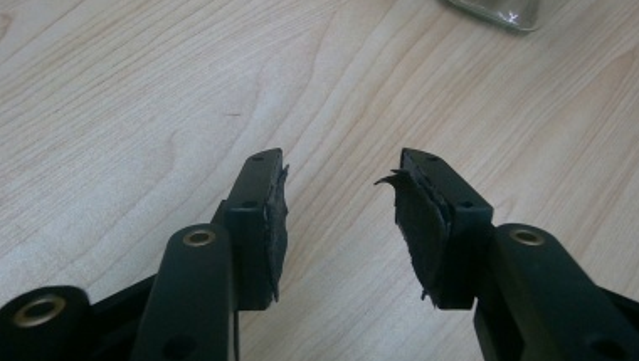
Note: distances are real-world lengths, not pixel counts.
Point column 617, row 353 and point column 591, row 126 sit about 20 cm from each other.
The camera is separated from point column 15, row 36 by 17 cm.
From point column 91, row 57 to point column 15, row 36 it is 3 cm.
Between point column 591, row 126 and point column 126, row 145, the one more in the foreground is point column 126, row 145.
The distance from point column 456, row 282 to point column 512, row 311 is 2 cm.
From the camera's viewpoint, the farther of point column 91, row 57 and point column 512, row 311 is point column 91, row 57.
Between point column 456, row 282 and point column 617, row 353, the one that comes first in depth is point column 617, row 353.
